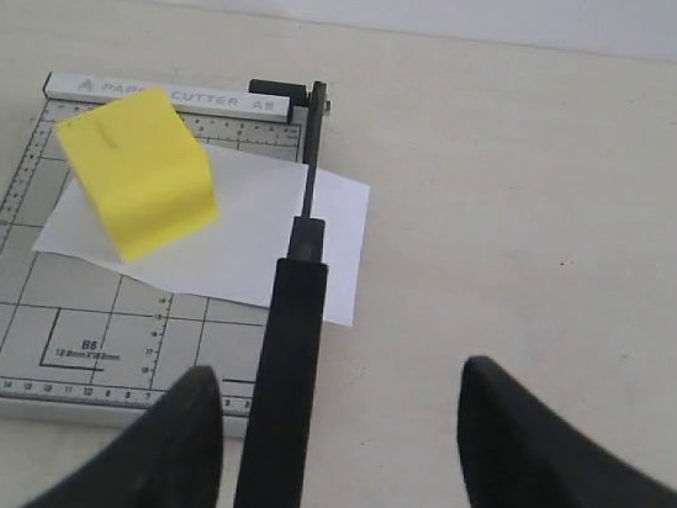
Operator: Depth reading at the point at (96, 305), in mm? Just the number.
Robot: 333
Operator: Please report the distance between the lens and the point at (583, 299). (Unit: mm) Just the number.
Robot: 400
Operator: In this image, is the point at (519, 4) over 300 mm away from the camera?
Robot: yep
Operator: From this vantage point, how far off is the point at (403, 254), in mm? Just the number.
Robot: 408
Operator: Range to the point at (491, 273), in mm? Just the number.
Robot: 405
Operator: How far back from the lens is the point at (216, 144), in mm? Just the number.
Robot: 398
